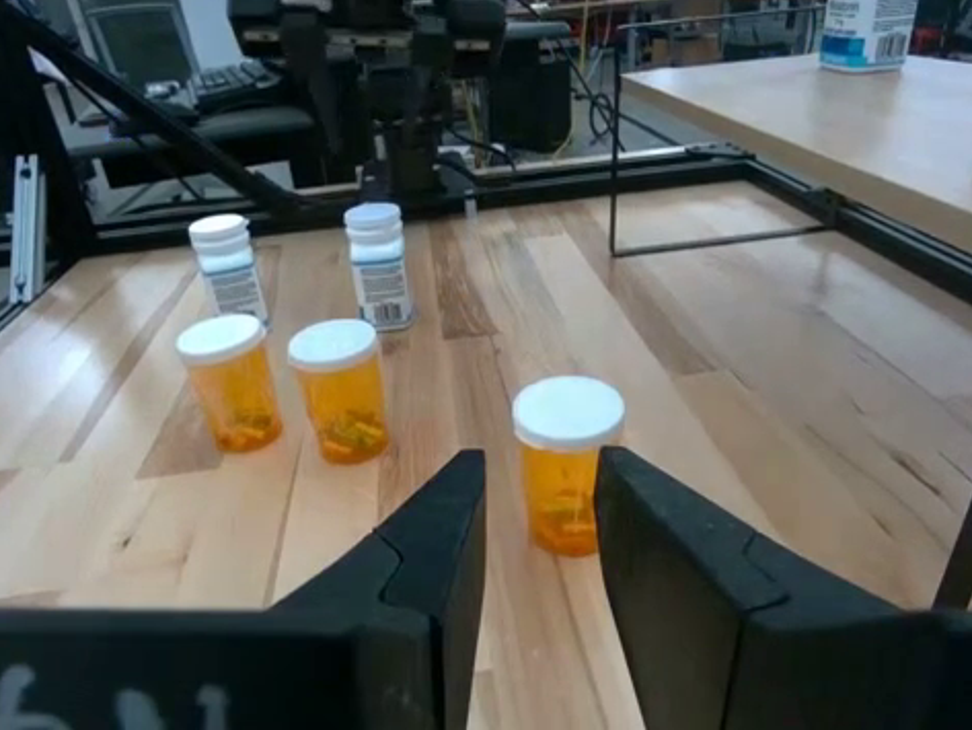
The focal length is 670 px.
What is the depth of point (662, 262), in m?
0.561
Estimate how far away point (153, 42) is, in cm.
365.2
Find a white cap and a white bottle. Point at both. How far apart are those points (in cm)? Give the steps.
White cap: pixel (568, 410), depth: about 26.7 cm
White bottle: pixel (372, 219), depth: about 45.7 cm
Difference in the image plane: about 16.0 cm
Depth difference = 45.7 - 26.7 = 19.0 cm
Distance = sqrt(difference in the image plane^2 + depth difference^2) = sqrt(16.0^2 + 19.0^2) = 24.8 cm
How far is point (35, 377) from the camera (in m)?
0.482
